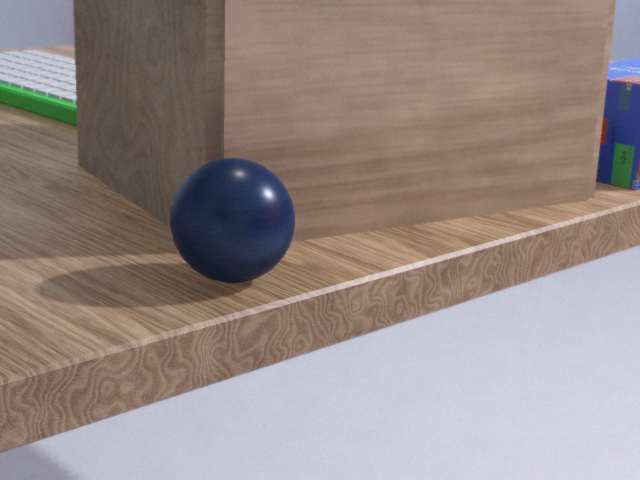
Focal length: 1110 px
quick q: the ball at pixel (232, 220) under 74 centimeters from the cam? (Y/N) Y
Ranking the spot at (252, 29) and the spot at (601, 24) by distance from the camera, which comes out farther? the spot at (601, 24)
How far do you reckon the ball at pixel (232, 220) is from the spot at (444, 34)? 17.9 centimeters
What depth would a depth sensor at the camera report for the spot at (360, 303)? 52.4 centimeters
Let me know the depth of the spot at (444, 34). 58.4 centimeters
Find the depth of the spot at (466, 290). 57.7 centimeters
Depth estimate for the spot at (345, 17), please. 55.1 centimeters
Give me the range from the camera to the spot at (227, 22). 52.0 centimeters
